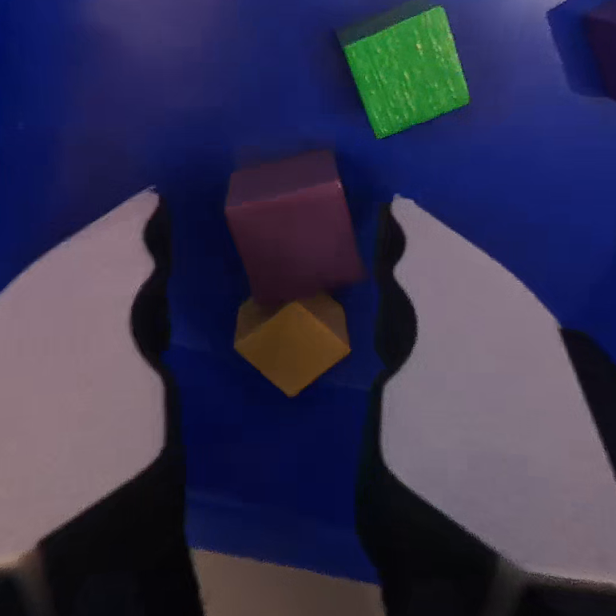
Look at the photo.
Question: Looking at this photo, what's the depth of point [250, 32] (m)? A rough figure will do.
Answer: 0.14 meters

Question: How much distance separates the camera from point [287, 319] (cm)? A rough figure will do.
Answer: 15 centimeters

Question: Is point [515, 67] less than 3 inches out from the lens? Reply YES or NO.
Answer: NO

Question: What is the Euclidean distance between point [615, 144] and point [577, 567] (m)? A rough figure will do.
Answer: 0.12 meters

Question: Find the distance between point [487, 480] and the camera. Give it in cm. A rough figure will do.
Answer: 7 centimeters

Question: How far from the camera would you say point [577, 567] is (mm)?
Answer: 67 millimeters

